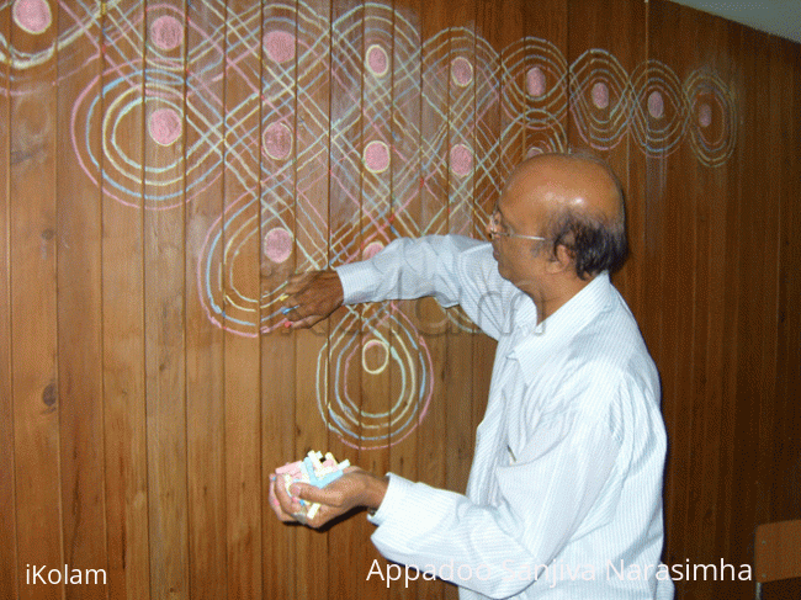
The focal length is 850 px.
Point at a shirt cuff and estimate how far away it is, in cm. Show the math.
Position in the image: (391, 499)
Edges: (375, 524), (403, 478)
Apparent size = sqrt((403 - 375)^2 + (524 - 478)^2) = 54 px
True size ≈ 9.3 cm
Distance = focal length * true size / apparent size = 850 * 9.3 / 54 = 146.4 cm
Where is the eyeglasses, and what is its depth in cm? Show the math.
Position in the image: (499, 231)
Edges: (489, 222), (544, 240)
Apparent size = sqrt((544 - 489)^2 + (240 - 222)^2) = 58 px
True size ≈ 11.3 cm
Distance = focal length * true size / apparent size = 850 * 11.3 / 58 = 165.6 cm
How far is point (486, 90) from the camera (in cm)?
215.0
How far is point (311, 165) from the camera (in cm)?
192.8
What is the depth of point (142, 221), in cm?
175.8
